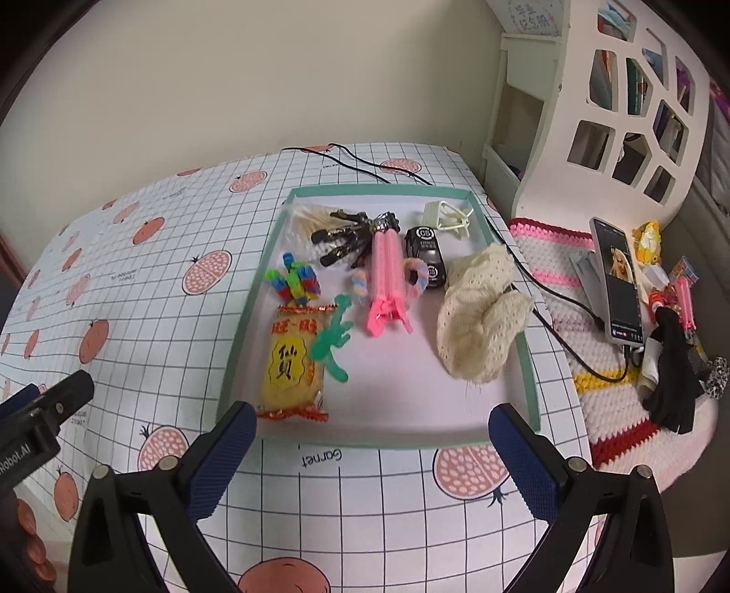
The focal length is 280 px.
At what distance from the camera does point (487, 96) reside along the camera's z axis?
398mm

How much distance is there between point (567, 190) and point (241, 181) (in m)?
0.51

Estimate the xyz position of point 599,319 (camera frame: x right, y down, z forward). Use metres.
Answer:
(0.266, -0.002, 0.245)

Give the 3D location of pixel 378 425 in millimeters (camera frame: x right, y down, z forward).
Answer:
(6, 75, 193)

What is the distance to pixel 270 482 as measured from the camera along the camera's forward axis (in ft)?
0.55

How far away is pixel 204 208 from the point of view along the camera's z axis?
0.36 meters

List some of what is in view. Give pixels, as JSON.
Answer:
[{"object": "black cable", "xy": [377, 166]}]

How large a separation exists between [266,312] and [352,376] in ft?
0.34

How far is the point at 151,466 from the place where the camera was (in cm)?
16.3

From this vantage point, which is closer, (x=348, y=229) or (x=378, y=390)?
(x=378, y=390)

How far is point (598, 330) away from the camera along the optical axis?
9.72 inches

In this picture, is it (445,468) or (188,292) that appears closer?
(445,468)

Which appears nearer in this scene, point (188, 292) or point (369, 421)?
point (369, 421)

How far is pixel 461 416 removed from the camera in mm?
194

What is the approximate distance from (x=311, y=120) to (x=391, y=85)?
0.18m

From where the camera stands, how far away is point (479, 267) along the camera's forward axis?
0.660 feet

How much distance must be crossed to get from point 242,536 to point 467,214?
36.5cm

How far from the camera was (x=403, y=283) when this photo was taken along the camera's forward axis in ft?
0.73
